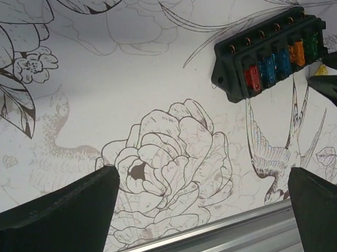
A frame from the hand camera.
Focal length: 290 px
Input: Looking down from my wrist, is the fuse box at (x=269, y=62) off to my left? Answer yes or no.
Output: no
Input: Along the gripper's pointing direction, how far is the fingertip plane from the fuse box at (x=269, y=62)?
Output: Roughly 10.3 cm.
